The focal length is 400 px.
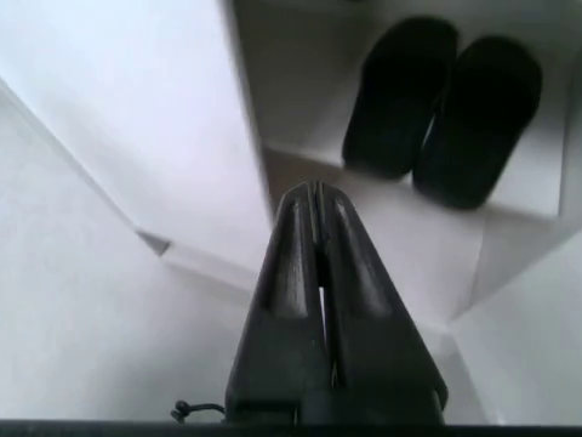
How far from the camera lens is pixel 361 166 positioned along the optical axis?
0.420m

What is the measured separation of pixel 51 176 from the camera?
963mm

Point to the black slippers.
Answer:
(441, 109)

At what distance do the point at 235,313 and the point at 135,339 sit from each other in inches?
8.02

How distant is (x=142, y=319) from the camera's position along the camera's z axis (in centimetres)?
77.5

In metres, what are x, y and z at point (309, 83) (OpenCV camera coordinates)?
(0.022, -0.166, 0.483)

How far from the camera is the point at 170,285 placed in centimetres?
78.3

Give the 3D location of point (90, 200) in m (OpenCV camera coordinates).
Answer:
(-0.473, -0.042, 0.918)

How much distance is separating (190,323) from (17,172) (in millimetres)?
627

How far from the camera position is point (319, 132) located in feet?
1.476

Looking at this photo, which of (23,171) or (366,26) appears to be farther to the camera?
(23,171)

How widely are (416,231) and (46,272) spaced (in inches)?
30.15

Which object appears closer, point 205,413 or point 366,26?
point 366,26

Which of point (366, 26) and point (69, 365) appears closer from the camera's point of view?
point (366, 26)

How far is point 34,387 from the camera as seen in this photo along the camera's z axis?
749mm

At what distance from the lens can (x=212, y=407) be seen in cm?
67.9

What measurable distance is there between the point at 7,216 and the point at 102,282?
328 millimetres

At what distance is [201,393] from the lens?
2.320 ft
